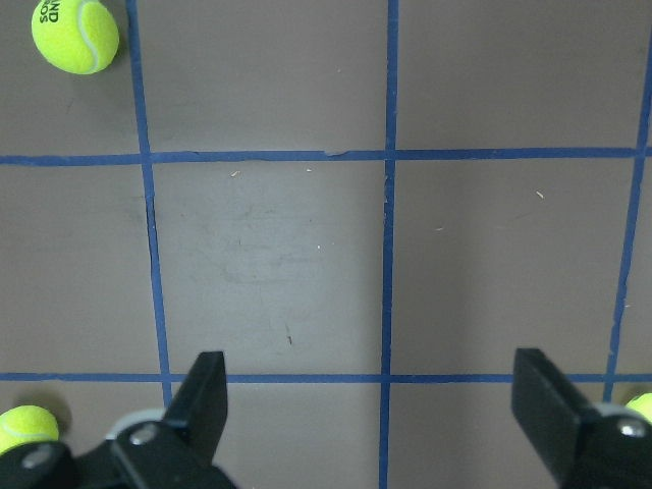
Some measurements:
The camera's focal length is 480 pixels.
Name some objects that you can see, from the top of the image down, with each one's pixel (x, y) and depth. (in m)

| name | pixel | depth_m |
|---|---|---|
| yellow tennis ball | [76, 37] | 0.384 |
| yellow tennis ball | [20, 425] | 0.479 |

